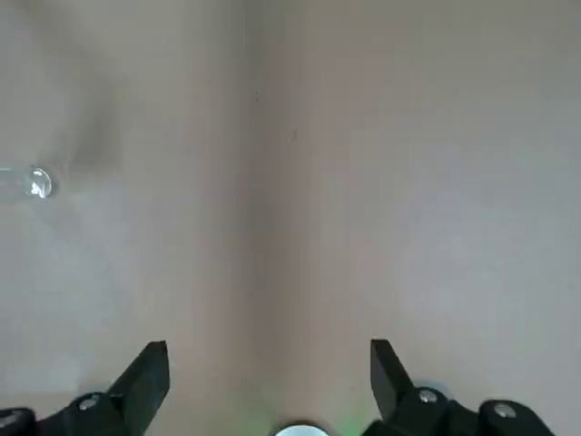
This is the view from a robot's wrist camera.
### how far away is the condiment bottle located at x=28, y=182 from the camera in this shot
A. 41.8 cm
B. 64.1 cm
B

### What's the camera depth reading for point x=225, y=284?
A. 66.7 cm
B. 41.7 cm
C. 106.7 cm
A

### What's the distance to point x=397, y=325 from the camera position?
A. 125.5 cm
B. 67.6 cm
B

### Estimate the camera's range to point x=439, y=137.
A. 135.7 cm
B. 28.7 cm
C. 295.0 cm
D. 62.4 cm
D

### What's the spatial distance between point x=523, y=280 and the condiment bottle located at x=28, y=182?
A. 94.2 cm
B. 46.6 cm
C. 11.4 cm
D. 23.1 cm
A

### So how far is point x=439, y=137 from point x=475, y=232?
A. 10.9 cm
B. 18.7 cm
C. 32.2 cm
B

